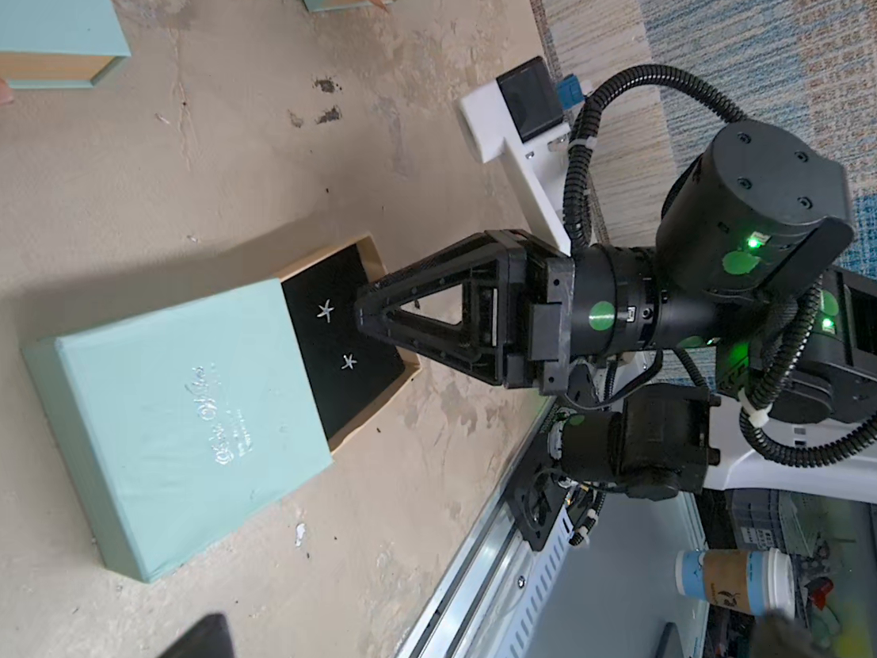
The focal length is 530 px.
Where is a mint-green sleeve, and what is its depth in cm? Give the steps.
Location: (189, 413)
Edges: (150, 312), (218, 540)
Apparent span = √((218 - 150)² + (540 - 312)²) = 238 px
True span ≈ 8.8 cm
Distance from the camera = focal length × true span / apparent span = 530 × 8.8 / 238 = 19.6 cm
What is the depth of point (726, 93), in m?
0.573
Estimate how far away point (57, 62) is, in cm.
18.5
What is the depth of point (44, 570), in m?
0.195
